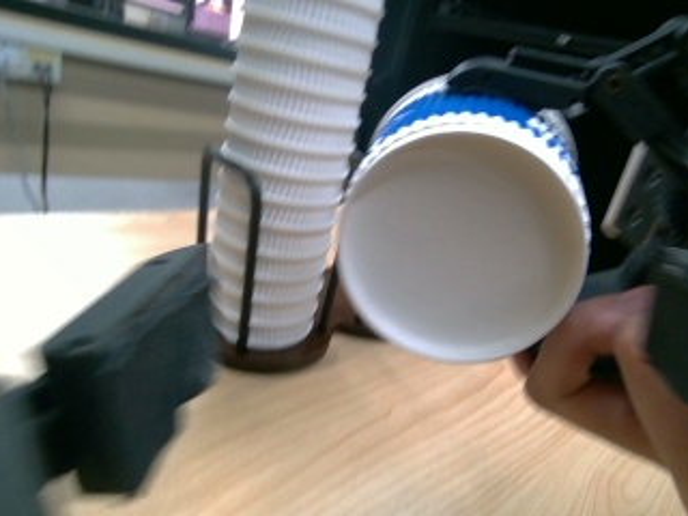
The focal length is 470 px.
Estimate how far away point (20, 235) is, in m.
0.38
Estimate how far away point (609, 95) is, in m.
0.14
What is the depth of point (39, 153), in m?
1.29
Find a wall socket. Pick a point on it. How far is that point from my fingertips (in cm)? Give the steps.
Where the fingertips would meet: pixel (424, 266), depth ~ 11.2 cm
Wall socket: pixel (29, 63), depth ~ 118.9 cm
Ahead = object depth - fingertip depth = 118.9 - 11.2 = 107.7 cm
Right of the fingertips ~ -91.9 cm
Down from the fingertips ~ -50.3 cm
Straight-line distance = sqrt(ahead**2 + right**2 + down**2) = sqrt(107.7**2 + (-91.9)**2 + (-50.3)**2) = 150.2 cm
